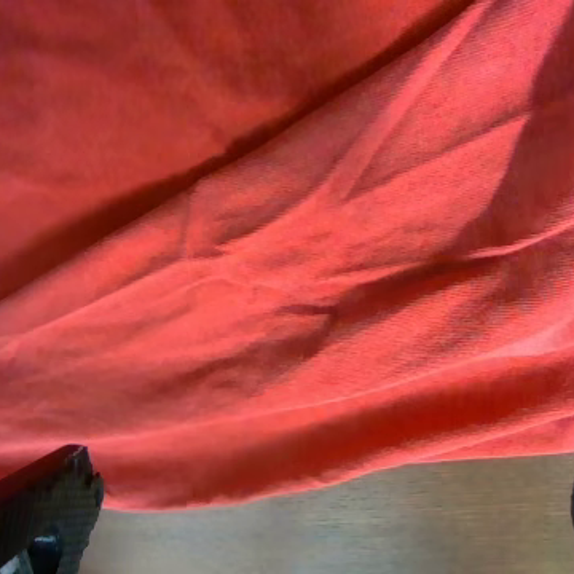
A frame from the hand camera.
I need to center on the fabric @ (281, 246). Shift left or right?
left
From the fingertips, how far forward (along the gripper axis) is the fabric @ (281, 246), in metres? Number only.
0.091
